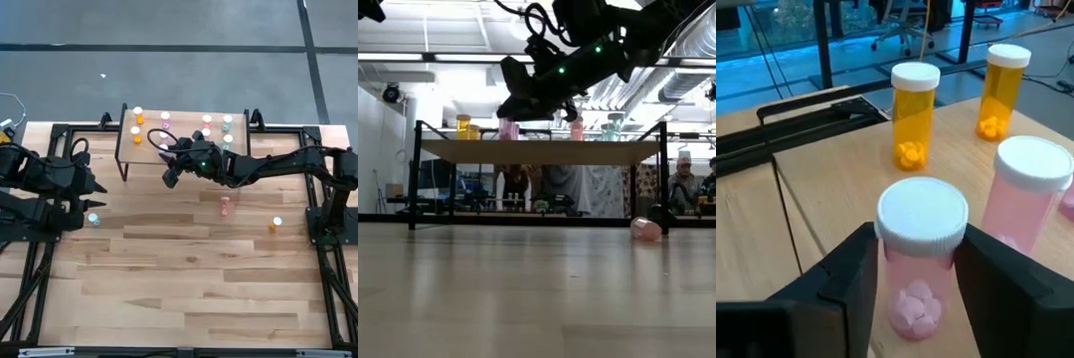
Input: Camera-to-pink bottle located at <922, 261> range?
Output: Approx. 3.5 in
